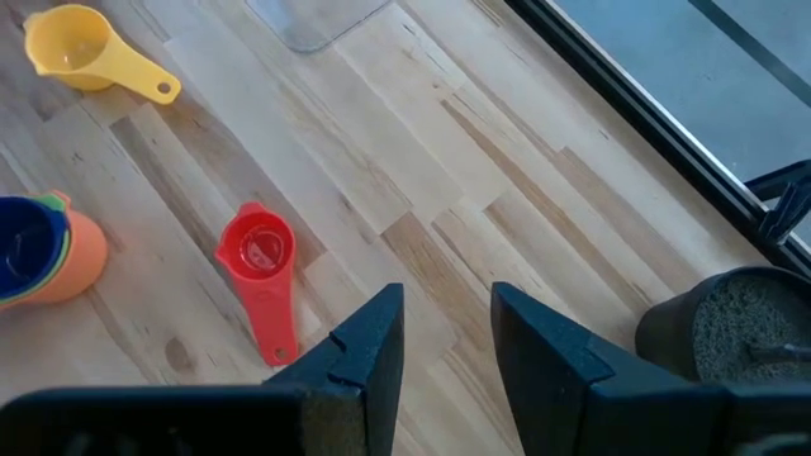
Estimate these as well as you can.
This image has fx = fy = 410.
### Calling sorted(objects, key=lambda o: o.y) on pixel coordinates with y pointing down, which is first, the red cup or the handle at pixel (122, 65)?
the handle

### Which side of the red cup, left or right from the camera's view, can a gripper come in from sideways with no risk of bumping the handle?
right

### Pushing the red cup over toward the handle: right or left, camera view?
left

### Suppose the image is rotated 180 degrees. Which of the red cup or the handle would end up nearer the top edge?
the red cup

